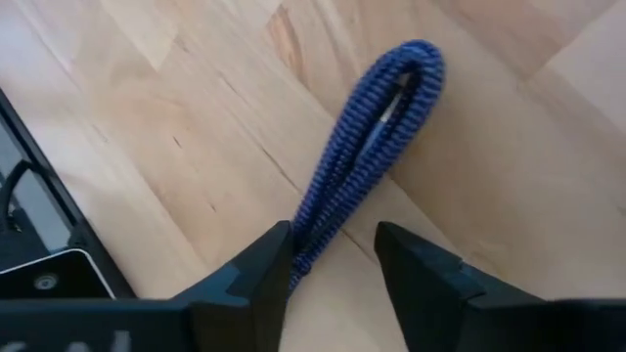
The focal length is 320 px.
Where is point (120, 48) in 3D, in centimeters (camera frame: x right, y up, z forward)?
(-9.0, 6.2, 14.9)

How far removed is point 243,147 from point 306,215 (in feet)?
0.132

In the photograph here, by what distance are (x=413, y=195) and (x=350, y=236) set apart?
1.00 inches

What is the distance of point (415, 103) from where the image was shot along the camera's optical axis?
0.292 ft

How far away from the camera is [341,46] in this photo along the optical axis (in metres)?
0.105

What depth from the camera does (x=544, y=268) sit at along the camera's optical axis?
0.089 meters

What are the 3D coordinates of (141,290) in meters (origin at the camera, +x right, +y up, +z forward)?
(-0.087, -0.058, 0.162)

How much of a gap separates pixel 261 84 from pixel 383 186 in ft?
0.193

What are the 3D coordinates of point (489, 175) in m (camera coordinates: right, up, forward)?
(0.052, 0.001, 0.092)

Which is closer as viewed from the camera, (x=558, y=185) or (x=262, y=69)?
(x=558, y=185)

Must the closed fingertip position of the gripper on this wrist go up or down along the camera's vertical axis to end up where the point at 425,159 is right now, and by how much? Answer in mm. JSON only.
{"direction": "up", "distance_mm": 24}

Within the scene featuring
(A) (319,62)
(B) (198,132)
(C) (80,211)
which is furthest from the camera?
(C) (80,211)

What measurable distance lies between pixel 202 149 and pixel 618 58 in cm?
13.5

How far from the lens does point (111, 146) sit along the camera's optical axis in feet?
0.524

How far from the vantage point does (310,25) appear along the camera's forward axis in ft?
0.356

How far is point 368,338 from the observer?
0.113 meters

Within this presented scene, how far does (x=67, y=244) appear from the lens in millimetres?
182

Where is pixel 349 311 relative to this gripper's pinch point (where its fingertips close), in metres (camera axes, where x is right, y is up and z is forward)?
(0.003, -0.030, 0.006)

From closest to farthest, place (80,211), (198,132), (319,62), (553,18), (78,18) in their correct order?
(553,18)
(319,62)
(198,132)
(78,18)
(80,211)

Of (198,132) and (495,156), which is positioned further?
(198,132)

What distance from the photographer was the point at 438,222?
9.9 cm

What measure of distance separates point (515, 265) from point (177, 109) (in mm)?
138

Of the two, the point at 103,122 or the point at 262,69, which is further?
the point at 103,122

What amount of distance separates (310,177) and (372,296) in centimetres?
4.7

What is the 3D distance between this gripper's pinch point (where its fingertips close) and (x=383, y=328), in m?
0.037

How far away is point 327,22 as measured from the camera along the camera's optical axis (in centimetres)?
10.6

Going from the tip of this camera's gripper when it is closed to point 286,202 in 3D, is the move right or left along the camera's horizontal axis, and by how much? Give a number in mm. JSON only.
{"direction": "left", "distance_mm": 20}
